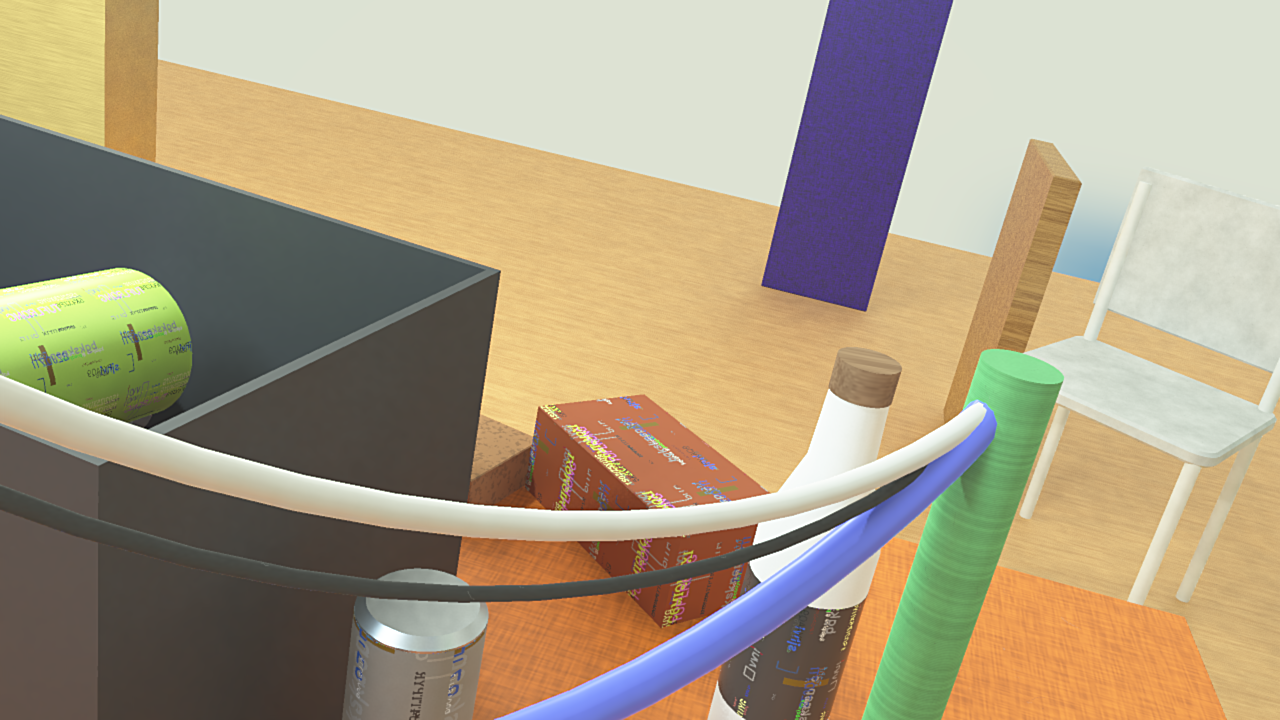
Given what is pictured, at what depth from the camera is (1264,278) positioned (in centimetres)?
224.7

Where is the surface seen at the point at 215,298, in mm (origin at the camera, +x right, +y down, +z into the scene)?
(-239, -35, 635)

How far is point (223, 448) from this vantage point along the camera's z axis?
0.395m

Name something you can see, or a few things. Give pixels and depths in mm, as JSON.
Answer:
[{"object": "box", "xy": [642, 474], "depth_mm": 725}]

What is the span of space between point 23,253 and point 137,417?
0.602 feet

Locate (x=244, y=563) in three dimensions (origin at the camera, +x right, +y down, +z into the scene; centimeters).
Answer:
(-6.7, 3.4, 19.1)

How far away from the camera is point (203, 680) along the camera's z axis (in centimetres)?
42.8

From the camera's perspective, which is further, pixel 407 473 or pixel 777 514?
pixel 407 473

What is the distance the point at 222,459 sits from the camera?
18.0cm

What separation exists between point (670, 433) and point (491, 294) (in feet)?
0.836

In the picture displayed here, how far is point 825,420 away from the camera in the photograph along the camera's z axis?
0.522m

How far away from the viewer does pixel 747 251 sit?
14.244 feet

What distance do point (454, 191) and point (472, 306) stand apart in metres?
3.904

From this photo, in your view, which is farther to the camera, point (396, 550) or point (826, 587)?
point (396, 550)

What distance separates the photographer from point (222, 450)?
1.296 feet

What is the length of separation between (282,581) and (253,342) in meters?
0.468

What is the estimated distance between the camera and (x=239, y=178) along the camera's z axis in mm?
3992

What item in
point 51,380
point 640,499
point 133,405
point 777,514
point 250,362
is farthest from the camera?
point 640,499
